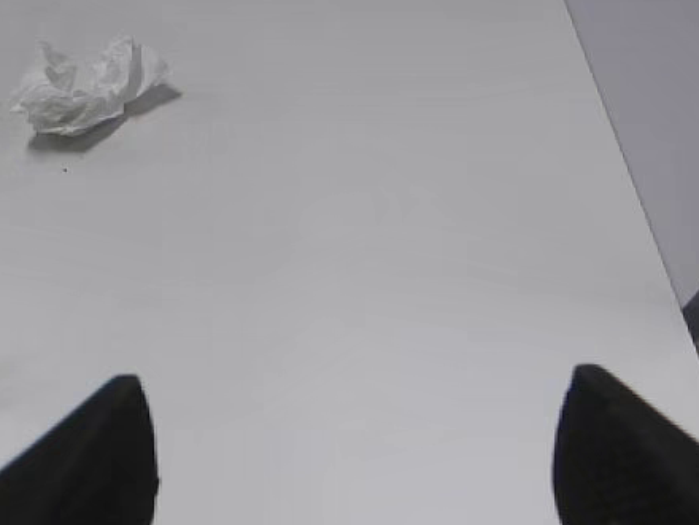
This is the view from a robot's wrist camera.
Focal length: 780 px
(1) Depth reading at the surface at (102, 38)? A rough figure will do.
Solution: 20 in.
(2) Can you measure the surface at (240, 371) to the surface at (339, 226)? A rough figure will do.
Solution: 4 in.
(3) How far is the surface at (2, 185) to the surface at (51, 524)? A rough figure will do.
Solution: 15 in.
